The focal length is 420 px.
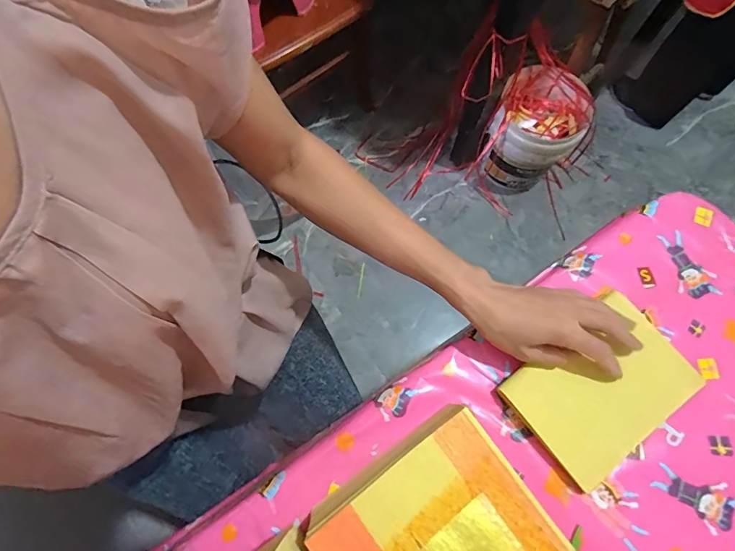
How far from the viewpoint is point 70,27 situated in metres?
0.171

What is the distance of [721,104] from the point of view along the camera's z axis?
1387 millimetres

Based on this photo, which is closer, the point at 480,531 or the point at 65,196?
the point at 65,196

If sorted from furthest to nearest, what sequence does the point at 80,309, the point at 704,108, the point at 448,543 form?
1. the point at 704,108
2. the point at 448,543
3. the point at 80,309

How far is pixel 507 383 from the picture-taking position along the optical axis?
405 millimetres

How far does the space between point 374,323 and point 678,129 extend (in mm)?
1189

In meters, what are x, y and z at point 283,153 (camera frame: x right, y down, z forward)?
(-0.070, -0.103, 0.355)

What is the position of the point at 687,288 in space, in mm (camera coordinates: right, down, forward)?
(342, 14, 445)

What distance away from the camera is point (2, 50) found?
0.155 m

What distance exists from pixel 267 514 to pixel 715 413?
1.442 ft

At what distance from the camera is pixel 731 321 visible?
43.7 centimetres

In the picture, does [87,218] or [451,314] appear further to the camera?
[451,314]

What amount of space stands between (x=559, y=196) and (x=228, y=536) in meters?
1.269

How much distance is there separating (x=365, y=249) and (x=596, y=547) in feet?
1.123

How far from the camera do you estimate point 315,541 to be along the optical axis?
312 millimetres

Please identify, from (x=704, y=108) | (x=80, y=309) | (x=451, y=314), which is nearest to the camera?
(x=80, y=309)

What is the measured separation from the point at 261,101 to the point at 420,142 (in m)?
1.139

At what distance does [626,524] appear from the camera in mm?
381

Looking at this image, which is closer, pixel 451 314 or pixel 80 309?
pixel 80 309

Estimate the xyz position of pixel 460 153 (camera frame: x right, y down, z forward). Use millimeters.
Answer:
(287, -375, 1292)

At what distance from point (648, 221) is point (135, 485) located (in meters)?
0.696

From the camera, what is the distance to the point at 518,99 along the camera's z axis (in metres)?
1.181

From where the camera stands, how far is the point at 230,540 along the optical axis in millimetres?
373
